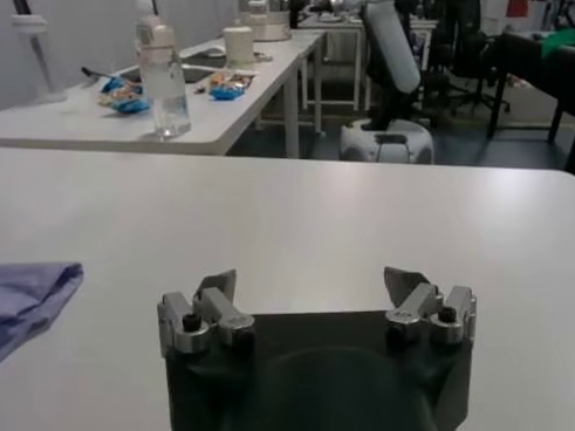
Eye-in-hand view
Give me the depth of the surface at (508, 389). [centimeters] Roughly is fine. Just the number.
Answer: 26
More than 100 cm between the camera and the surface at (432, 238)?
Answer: No
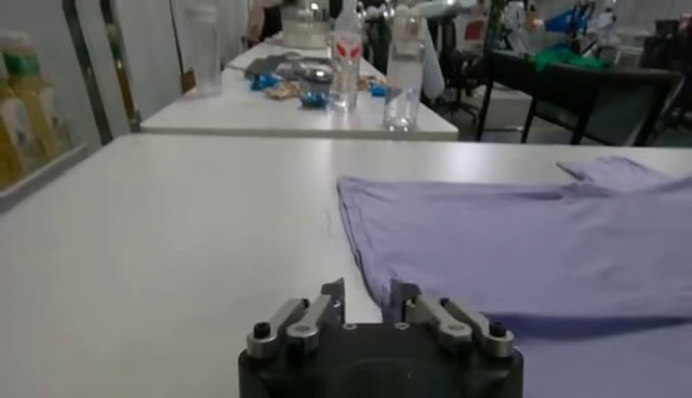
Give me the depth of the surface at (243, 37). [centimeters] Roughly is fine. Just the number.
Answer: 421
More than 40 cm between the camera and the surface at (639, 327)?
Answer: No
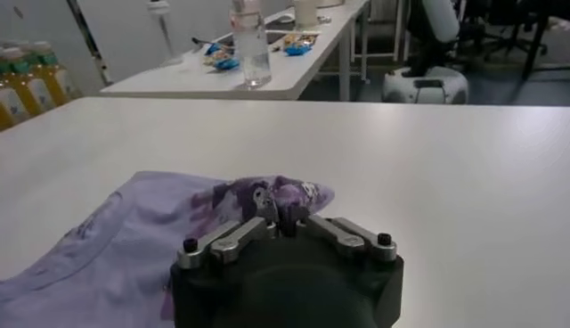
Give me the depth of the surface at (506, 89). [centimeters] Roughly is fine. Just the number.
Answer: 243
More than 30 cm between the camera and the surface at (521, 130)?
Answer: Yes
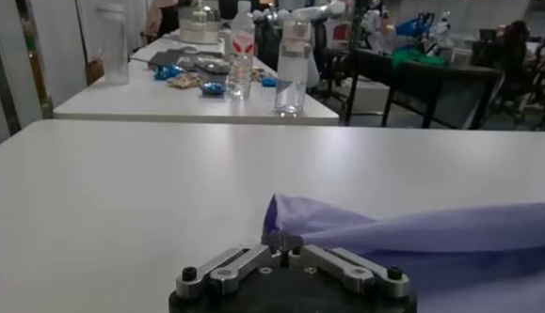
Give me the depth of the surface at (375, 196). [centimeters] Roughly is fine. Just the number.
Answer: 39
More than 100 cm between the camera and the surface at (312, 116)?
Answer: No
